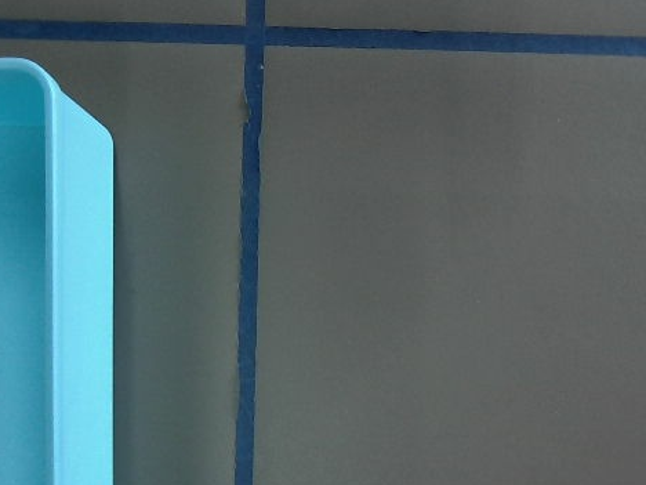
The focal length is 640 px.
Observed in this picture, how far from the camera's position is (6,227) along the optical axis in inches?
13.66

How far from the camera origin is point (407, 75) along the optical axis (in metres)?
0.35

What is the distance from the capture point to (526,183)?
1.170ft

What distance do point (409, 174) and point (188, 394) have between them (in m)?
0.17

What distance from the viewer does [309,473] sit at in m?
0.36

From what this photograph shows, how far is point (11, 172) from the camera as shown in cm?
34.6

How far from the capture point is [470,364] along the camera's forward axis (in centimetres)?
35.9

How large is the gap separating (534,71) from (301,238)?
0.519 ft

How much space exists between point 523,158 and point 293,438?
7.98 inches

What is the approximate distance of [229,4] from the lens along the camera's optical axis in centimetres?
35.1

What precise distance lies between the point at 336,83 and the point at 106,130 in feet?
0.42

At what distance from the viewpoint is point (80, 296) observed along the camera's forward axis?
28.6 cm

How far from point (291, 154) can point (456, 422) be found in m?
0.18

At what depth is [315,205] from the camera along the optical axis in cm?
35.4

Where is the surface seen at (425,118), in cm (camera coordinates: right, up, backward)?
(5.7, 6.9, -35.4)

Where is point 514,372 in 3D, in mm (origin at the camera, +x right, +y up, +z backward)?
(108, -73, -359)

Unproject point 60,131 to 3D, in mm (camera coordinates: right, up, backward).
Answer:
(-105, 44, -255)

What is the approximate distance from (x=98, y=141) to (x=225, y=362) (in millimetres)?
136
